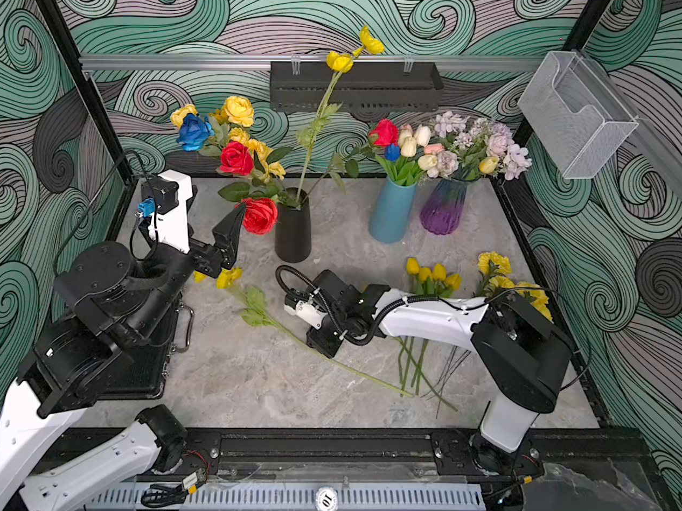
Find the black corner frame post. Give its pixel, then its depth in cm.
(515, 145), 87.5 cm
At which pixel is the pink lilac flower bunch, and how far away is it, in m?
(473, 146), 0.906 m
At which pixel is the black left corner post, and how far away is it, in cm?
(101, 120), 108.7 cm
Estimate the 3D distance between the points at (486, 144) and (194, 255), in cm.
72.0
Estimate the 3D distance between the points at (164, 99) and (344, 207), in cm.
59.2
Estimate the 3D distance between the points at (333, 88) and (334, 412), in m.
0.670
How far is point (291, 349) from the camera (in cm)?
88.5
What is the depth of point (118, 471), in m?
0.572
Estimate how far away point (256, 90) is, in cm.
105.8
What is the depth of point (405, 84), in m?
0.968
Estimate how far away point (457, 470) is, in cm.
73.6
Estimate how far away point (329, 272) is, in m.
0.718
